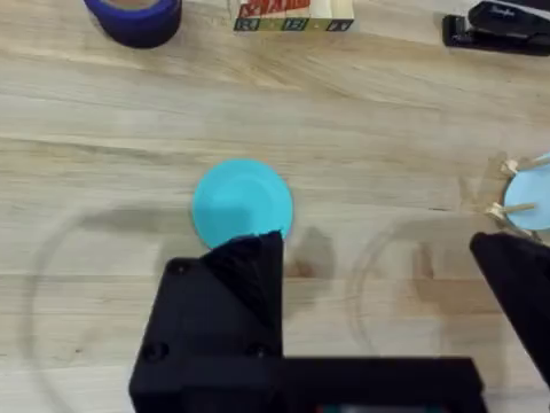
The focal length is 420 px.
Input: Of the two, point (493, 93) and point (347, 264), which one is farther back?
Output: point (493, 93)
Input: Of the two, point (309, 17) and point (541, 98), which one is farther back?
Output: point (541, 98)
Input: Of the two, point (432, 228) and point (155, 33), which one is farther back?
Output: point (432, 228)
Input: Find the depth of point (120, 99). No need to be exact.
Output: 18 inches
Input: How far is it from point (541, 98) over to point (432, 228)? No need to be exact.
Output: 11 inches
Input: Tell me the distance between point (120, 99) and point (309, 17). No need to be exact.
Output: 10 inches
